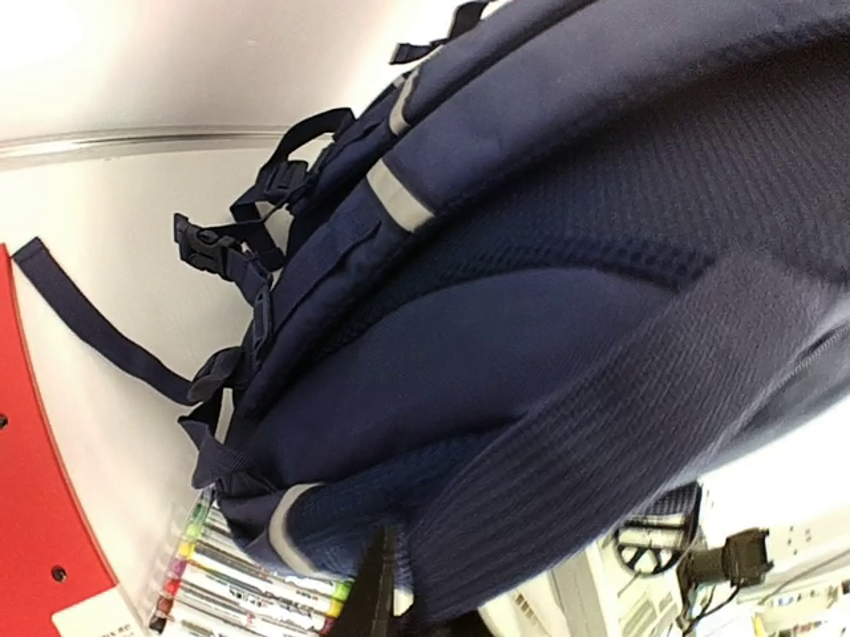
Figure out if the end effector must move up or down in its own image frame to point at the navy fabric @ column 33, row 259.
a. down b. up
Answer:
b. up
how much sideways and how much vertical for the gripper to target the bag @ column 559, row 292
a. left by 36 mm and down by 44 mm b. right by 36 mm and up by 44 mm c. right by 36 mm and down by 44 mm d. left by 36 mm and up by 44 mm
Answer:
b. right by 36 mm and up by 44 mm
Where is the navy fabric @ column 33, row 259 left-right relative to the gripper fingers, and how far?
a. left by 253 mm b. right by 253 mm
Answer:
a. left by 253 mm
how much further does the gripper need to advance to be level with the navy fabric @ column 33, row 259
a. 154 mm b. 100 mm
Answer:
a. 154 mm
